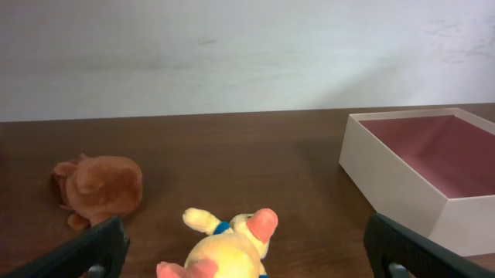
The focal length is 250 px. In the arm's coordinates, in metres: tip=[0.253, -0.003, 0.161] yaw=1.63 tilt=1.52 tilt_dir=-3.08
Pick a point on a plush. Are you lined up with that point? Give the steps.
Plush: at (98, 181)
Spot straight below the gripper: below the image
Offset right in the image ≈ -0.173 m
Offset up in the image ≈ 0.161 m
Image right, in the arm's axes = (cos(yaw), sin(yaw)) = (cos(1.63), sin(1.63)) = (-0.059, 0.998)
Image up, in the arm's axes = (-sin(yaw), cos(yaw)) = (-0.998, -0.059)
Move = offset right × image right + offset up × image up = -0.173 × (-0.059, 0.998) + 0.161 × (-0.998, -0.059) = (-0.150, -0.182) m
New position = tip + move = (0.253, -0.003) + (-0.150, -0.182) = (0.103, -0.185) m
Length of the move = √((-0.150)² + (-0.182)²) = 0.236 m
Lined up (within 0.02 m)? 0.236 ≥ 0.02, so no
